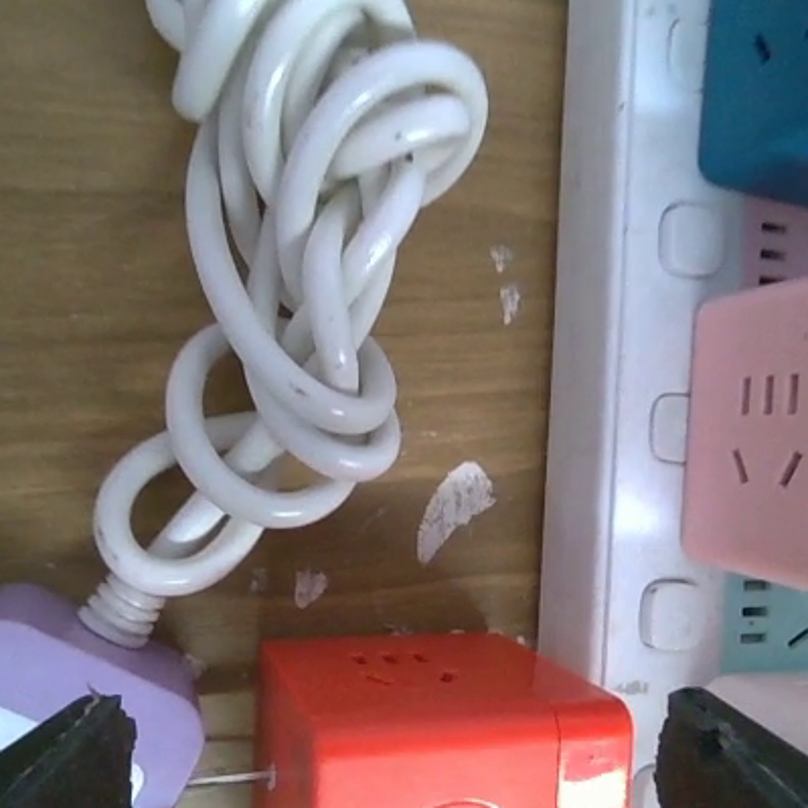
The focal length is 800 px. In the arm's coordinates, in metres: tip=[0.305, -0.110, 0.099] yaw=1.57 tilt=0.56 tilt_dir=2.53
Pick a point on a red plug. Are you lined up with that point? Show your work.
Red plug: at (442, 792)
Going straight down, the gripper lands at: (262, 613)
Error right in the picture ≈ 0.018 m
Error up in the picture ≈ -0.020 m
Picture right, in the arm's axes = (cos(yaw), sin(yaw)) = (cos(1.57), sin(1.57)) = (0.001, 1.000)
Picture up, in the arm's axes = (-sin(yaw), cos(yaw)) = (-1.000, 0.001)
Move = error right × picture right + error up × picture up = 0.018 × (0.001, 1.000) + (-0.020) × (-1.000, 0.001) = (0.020, 0.018) m
New position = tip + move = (0.305, -0.110) + (0.020, 0.018) = (0.325, -0.092) m
Length of the move = √(0.020² + 0.018²) = 0.027 m
Lined up (within 0.02 m)? 0.027 ≥ 0.02, so no
